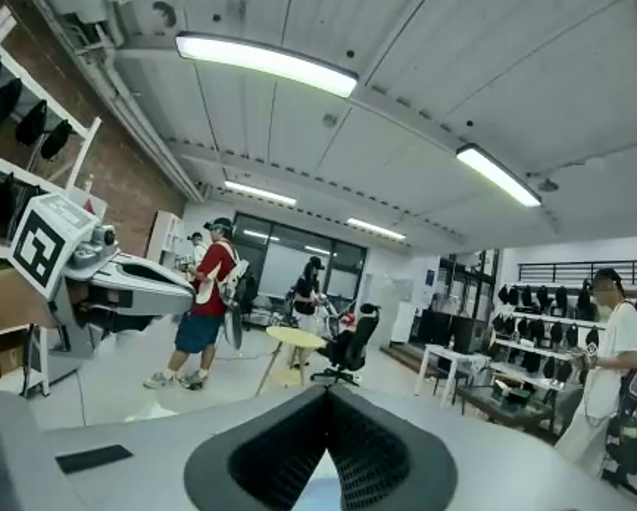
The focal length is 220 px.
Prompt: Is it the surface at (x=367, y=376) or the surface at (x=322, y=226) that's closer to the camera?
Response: surface at (x=367, y=376)

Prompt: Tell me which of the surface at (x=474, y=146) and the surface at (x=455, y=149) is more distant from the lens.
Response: surface at (x=455, y=149)

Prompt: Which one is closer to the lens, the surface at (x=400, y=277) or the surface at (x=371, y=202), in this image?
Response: surface at (x=371, y=202)

